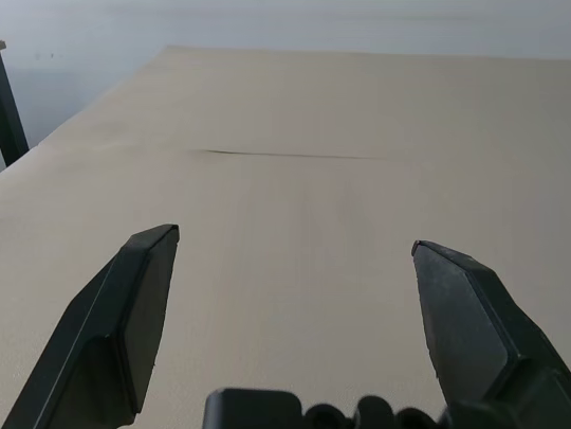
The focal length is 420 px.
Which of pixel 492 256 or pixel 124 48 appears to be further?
pixel 124 48

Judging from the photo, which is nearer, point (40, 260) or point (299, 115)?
point (40, 260)

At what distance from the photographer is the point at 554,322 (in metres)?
0.225

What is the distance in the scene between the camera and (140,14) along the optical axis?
0.964 m

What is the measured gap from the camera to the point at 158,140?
466 mm

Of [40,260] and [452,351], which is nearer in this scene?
[452,351]

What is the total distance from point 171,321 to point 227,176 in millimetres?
184

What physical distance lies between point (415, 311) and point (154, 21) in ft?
3.145

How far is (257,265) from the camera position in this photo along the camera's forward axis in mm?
271

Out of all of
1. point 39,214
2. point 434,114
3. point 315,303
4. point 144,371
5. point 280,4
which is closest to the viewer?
point 144,371

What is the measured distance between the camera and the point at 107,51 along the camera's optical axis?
1036mm

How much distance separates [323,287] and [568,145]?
33.1 cm

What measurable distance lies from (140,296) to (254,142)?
378 millimetres

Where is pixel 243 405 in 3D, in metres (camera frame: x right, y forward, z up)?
(-0.006, 0.060, -0.028)

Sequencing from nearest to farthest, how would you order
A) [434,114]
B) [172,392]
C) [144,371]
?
[144,371] → [172,392] → [434,114]

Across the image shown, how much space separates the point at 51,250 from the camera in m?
0.288

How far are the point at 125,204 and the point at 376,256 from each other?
0.206 meters

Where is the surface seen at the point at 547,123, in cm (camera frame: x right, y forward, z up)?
(29.3, 48.4, 10.2)

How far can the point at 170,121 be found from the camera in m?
0.522

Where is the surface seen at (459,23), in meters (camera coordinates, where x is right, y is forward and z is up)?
(0.339, 0.845, 0.372)

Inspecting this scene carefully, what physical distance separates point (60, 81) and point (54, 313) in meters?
1.096

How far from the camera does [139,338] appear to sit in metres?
0.085

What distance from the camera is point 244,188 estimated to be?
364 millimetres
